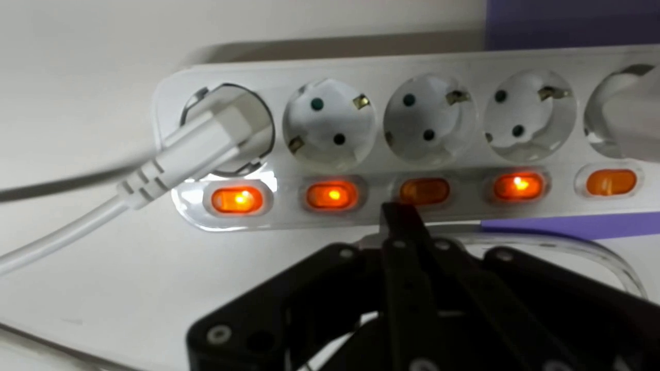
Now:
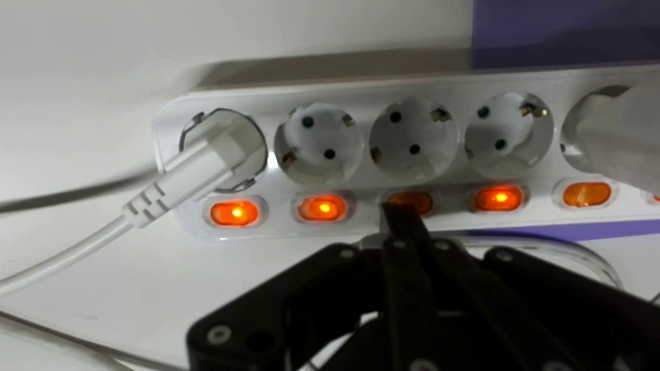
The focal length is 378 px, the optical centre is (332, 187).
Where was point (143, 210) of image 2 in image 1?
[139, 189]
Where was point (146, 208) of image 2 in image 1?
[143, 187]
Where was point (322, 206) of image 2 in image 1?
[331, 193]
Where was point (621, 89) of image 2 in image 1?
[646, 69]
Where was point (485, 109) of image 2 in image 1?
[503, 93]
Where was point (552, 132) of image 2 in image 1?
[575, 114]
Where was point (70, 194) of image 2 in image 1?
[60, 184]
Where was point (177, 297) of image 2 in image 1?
[171, 299]
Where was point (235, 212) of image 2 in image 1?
[238, 199]
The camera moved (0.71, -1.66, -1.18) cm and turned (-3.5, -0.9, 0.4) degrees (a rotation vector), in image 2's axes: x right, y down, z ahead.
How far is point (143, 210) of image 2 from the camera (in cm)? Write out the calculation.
Match in image 1: (139, 189)
Lens distortion: small
With the camera's turn undone = (139, 189) rotated by (3.5, 0.9, -0.4) degrees = (146, 167)
Parallax in y = 167 - 210 = -43 px
Pixels from centre = 167 - 187 = -20 px
Depth = (focal length × move down - pixels from centre × move ahead) / parallax = (378 × (-1.66) - (-20) × (-1.18)) / (-43) = (-627.48 - 23.6) / (-43) = -651.08 / (-43) = 15.1 cm
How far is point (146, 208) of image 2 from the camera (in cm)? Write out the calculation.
Match in image 1: (143, 187)
Lens distortion: small
With the camera's turn undone = (143, 187) rotated by (3.5, 0.9, -0.4) degrees = (150, 165)
Parallax in y = 165 - 208 = -43 px
Pixels from centre = 165 - 187 = -22 px
Depth = (focal length × move down - pixels from centre × move ahead) / parallax = (378 × (-1.66) - (-22) × (-1.18)) / (-43) = (-627.48 - 25.96) / (-43) = -653.44 / (-43) = 15.2 cm
